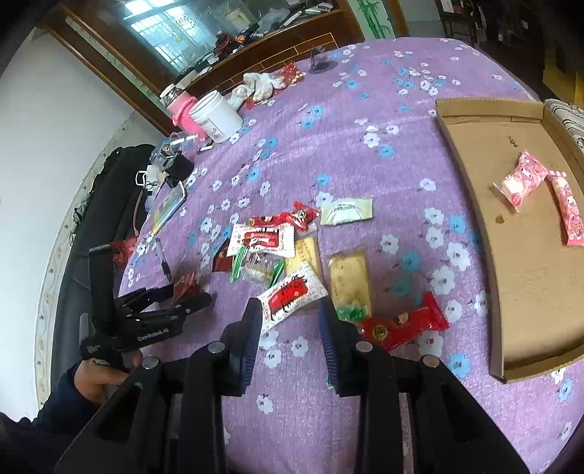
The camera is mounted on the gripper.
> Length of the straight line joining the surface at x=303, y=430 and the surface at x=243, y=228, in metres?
0.218 metres.
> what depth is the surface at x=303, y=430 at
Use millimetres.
152 millimetres.
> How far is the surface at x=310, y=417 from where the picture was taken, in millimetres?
157 millimetres.
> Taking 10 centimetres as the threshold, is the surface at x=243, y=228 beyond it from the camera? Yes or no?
Yes.
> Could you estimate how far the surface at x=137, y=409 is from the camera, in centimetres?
4.1 centimetres.
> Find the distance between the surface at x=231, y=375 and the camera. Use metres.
0.067 metres.
